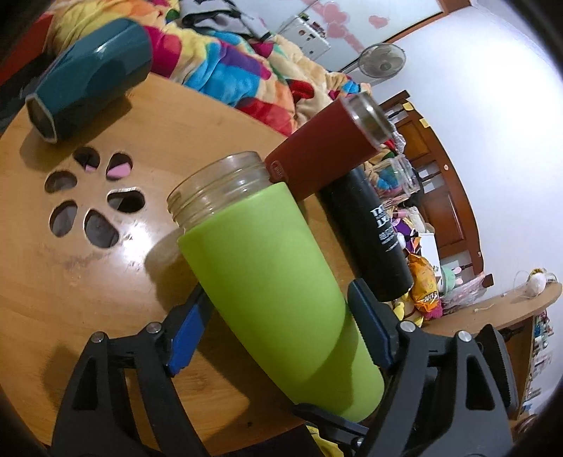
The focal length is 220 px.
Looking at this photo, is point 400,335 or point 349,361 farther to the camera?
point 349,361

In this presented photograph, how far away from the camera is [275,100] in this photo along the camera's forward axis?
0.42 meters

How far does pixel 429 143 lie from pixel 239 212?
153.9 cm

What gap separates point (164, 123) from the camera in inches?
6.12

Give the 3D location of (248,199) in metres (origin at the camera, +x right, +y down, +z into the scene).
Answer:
(-0.013, -0.011, 0.085)

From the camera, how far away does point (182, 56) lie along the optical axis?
263mm

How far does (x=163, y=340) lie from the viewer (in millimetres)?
68

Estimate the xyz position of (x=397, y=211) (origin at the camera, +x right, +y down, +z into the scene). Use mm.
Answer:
(576, -80, 968)

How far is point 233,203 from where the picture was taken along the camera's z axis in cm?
8.9

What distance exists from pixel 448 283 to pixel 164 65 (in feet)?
4.54

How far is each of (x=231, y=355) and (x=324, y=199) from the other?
0.22m

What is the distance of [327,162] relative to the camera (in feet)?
0.57

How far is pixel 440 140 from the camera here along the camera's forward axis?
107.4 cm

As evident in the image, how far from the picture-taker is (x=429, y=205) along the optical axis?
1.10 meters

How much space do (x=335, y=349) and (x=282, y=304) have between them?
39 mm

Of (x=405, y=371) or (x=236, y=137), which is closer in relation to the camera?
(x=405, y=371)

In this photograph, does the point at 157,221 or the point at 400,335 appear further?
the point at 157,221

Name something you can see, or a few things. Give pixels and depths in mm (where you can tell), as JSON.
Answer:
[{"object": "round wooden table", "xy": [106, 281], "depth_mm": 89}, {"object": "teal cup", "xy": [92, 74]}, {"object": "lime-green sleeved bottle", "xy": [271, 281], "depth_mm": 88}, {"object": "colourful blanket", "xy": [225, 67], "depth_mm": 325}]
